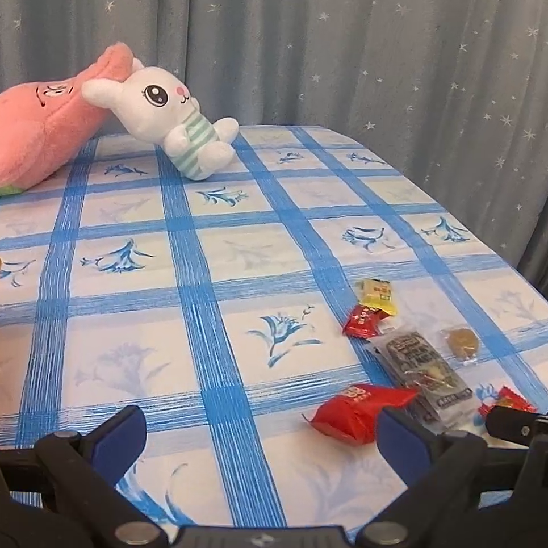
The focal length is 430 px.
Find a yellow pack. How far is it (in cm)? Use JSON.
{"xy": [379, 295], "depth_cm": 34.6}
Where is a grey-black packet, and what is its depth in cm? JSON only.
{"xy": [426, 373], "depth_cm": 26.5}
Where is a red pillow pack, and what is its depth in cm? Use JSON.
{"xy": [359, 410], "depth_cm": 23.4}
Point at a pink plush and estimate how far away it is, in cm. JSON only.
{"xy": [34, 131], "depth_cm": 39.8}
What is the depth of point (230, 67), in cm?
64.5
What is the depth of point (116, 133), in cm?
64.0
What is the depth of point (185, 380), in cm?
27.4
